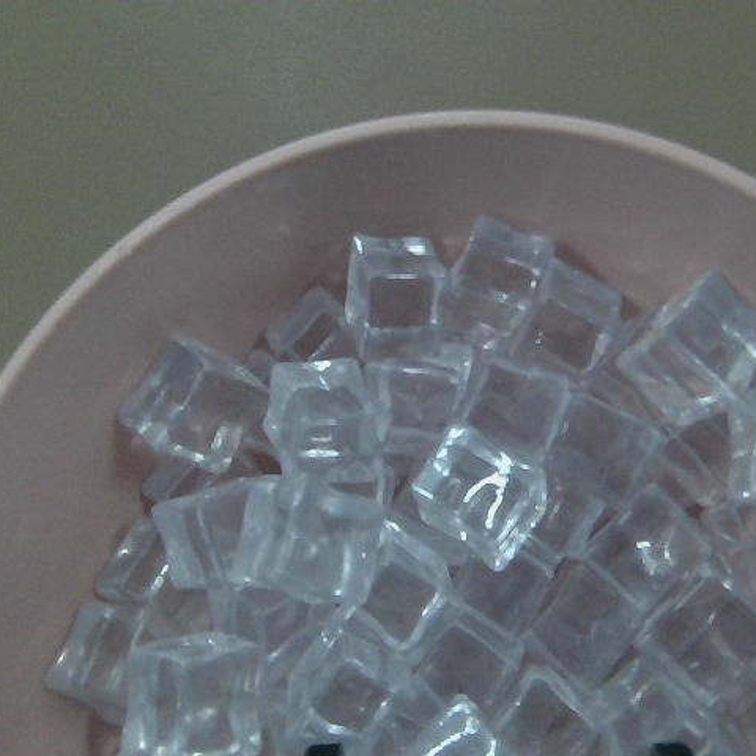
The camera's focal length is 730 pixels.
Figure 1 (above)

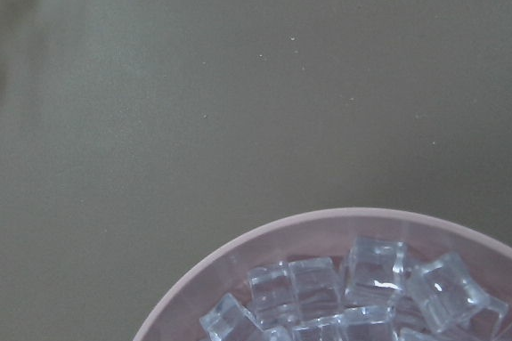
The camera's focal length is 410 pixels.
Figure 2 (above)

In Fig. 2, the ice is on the right.
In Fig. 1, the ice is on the left.
